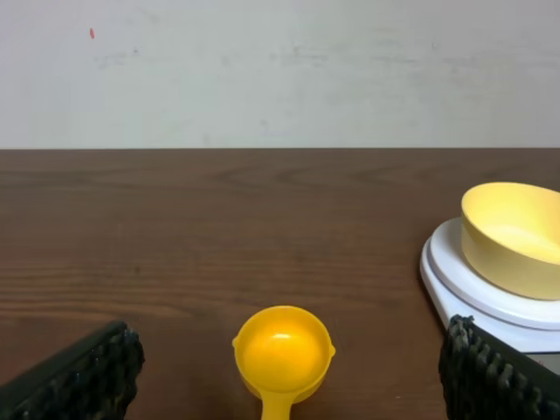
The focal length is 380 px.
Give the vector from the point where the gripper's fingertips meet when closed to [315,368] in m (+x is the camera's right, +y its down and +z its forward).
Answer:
(0.021, 0.073, 0.160)

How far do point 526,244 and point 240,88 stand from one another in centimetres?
42.1

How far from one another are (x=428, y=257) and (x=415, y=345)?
0.295 feet

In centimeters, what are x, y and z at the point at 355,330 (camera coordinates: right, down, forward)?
(6.0, 9.6, 29.9)

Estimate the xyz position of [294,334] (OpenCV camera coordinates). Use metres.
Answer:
(0.011, 0.090, 0.273)

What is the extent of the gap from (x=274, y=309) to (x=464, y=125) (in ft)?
1.711

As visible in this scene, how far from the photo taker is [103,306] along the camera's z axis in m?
0.318

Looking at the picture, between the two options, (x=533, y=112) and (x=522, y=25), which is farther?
(x=533, y=112)

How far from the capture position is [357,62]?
1.834ft

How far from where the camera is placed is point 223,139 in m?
0.601

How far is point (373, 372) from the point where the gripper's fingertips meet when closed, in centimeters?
20.1

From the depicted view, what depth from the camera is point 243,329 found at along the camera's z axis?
0.855 feet

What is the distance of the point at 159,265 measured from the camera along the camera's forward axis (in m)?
0.364

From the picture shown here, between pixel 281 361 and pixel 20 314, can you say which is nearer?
pixel 281 361

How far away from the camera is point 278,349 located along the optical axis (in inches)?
10.69

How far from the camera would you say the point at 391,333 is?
0.297 m

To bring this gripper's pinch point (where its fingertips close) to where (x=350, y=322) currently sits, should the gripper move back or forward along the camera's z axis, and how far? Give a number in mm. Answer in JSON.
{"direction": "forward", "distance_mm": 211}

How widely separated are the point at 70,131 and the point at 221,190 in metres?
0.268

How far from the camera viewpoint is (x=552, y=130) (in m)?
0.646

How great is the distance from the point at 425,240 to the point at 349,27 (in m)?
0.326

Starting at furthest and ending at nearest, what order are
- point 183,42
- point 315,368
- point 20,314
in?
point 183,42
point 20,314
point 315,368

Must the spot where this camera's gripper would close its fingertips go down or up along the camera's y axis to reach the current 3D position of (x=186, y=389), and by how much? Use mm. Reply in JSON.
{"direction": "down", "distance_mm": 86}

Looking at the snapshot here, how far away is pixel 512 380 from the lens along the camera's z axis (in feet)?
0.240

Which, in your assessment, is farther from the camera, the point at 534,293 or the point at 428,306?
the point at 428,306

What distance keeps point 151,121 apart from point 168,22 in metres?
0.142

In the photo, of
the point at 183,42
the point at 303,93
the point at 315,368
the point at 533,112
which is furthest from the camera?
the point at 533,112

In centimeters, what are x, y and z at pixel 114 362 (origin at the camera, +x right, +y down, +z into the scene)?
(-3.8, 3.5, 8.8)
